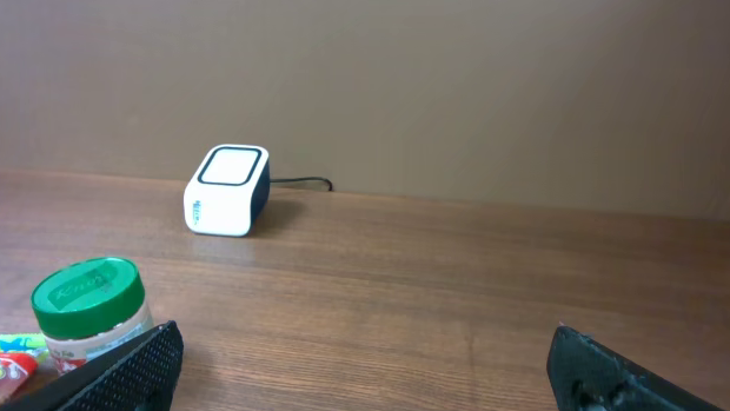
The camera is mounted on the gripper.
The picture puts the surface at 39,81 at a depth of 615 mm.
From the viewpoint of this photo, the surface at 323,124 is 599 mm away.
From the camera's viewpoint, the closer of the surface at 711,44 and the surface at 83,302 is the surface at 83,302.
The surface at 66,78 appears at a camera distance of 607 mm.
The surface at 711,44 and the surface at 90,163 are 970 mm apart.
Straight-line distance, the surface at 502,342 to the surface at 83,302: 335 mm.
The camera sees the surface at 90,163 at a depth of 672 mm.
